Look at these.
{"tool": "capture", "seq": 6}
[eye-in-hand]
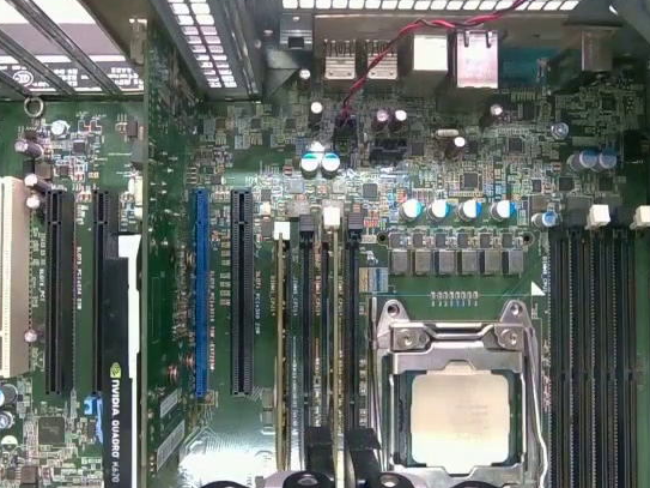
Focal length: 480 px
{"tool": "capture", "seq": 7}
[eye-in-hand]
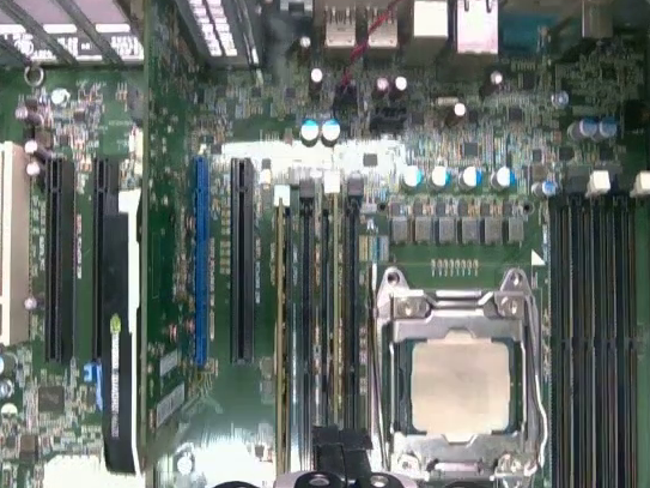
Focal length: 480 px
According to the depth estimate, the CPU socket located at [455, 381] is 21 cm from the camera.
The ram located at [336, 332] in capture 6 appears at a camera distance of 21 cm.
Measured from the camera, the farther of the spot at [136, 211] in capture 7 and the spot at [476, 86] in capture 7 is the spot at [476, 86] in capture 7.
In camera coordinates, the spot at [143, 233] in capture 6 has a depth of 14 cm.
